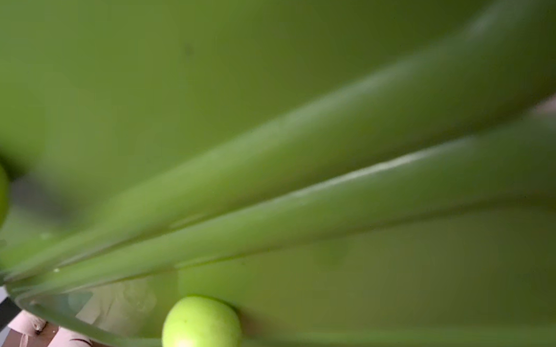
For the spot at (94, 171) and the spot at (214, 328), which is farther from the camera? the spot at (214, 328)
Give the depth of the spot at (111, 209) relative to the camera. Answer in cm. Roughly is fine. 6 centimeters
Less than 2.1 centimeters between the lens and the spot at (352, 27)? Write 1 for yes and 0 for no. 0
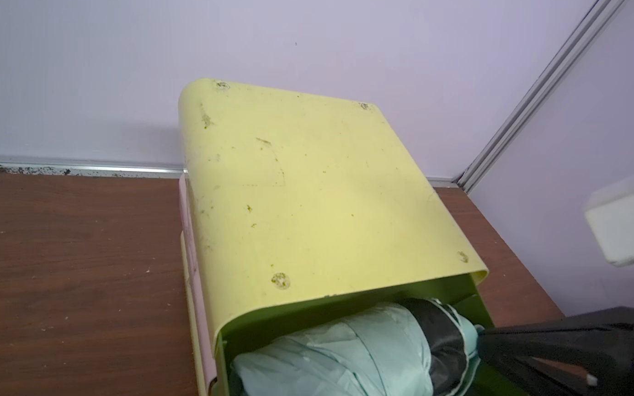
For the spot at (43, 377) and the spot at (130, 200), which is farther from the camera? the spot at (130, 200)
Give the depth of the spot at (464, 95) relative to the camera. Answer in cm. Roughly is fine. 64 centimeters
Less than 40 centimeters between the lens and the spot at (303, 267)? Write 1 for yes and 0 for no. 1
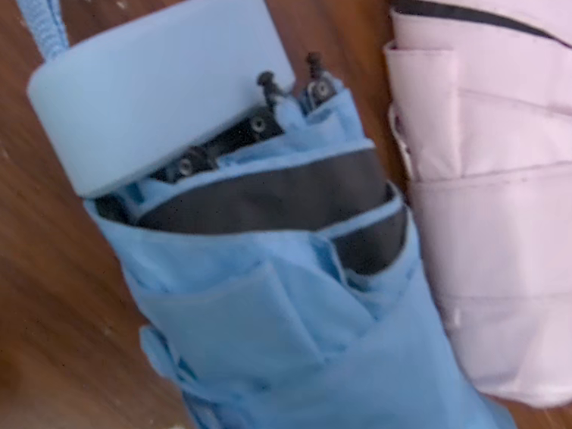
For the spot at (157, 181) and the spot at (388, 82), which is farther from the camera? the spot at (388, 82)
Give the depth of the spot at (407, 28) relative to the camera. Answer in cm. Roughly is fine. 14 centimeters
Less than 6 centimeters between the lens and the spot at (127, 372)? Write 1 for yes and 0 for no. 0
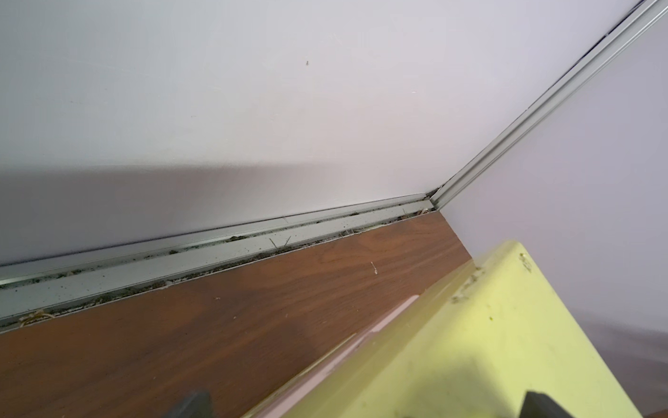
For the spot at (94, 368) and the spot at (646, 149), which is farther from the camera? the spot at (646, 149)
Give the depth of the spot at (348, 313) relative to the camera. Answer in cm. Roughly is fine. 39 centimeters
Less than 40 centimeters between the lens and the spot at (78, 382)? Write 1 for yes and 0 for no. 1
